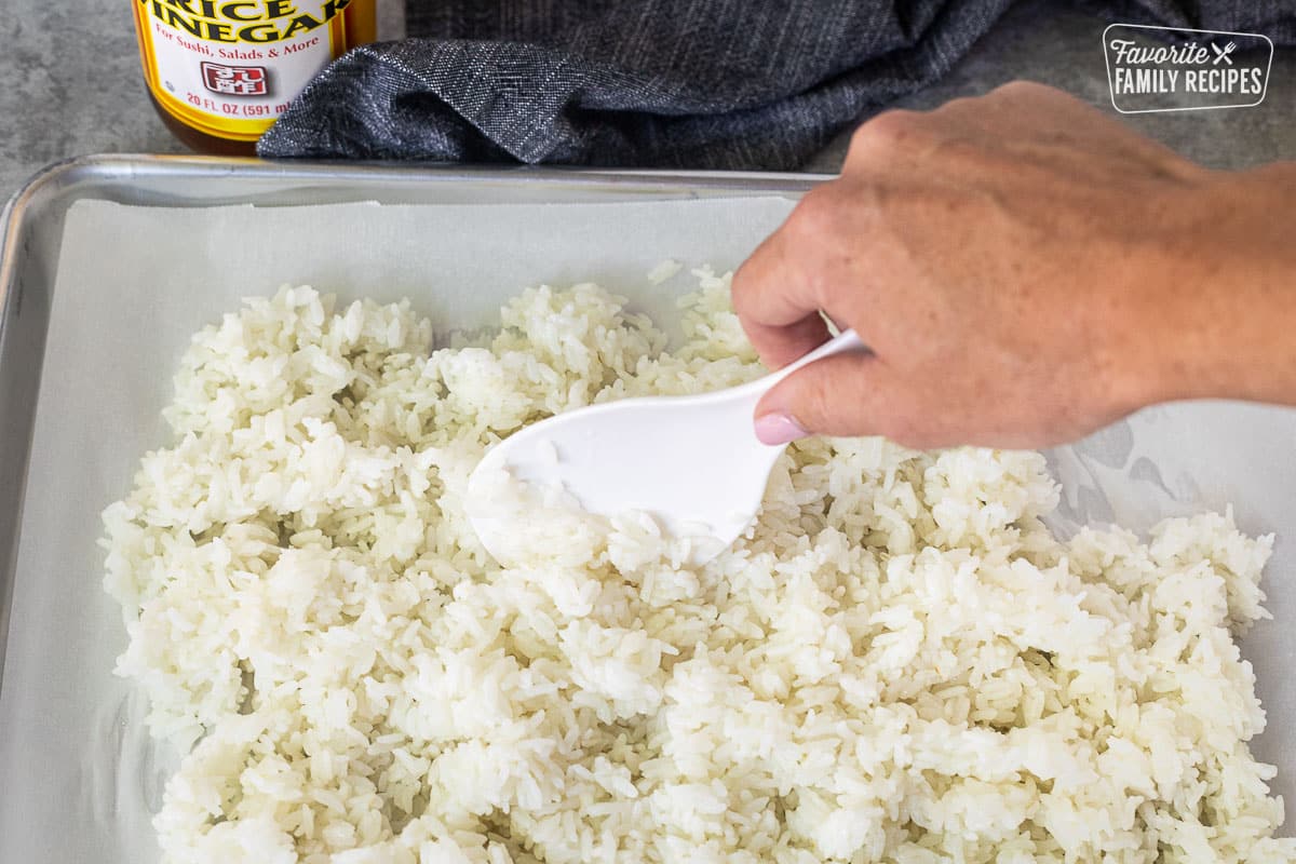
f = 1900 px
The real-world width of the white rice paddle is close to 6.2 cm.
